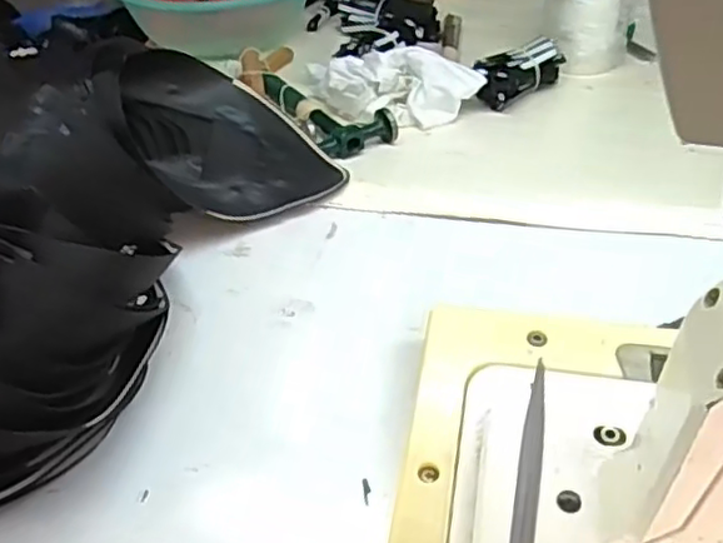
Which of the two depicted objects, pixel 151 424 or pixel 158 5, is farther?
pixel 158 5

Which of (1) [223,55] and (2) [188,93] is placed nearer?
(2) [188,93]

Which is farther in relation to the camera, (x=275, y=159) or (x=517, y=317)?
(x=275, y=159)

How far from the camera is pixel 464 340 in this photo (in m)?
0.479

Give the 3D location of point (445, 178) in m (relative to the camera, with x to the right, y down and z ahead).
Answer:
(0.090, -0.099, 0.802)

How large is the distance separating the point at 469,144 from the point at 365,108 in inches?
5.30

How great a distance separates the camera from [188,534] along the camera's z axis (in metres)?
0.408

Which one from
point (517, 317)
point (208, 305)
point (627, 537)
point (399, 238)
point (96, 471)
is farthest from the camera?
point (399, 238)

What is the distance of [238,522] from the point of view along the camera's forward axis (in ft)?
1.355

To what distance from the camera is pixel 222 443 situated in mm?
453

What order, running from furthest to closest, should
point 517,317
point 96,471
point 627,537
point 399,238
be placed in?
point 399,238 > point 517,317 > point 96,471 > point 627,537

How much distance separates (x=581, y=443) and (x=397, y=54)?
2.100 feet

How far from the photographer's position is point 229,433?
18.05 inches

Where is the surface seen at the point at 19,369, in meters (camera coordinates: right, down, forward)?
(-0.185, 0.053, 0.407)

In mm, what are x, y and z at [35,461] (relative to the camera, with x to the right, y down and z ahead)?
(-179, 104, 413)

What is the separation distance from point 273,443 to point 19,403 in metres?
0.143

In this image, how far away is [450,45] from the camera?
41.74 inches

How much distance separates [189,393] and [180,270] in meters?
0.126

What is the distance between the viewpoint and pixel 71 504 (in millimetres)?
423

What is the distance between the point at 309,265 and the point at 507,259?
15.2 cm

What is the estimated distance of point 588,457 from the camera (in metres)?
0.402

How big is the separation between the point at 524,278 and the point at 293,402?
0.198m

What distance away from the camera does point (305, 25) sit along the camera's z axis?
1.153 m
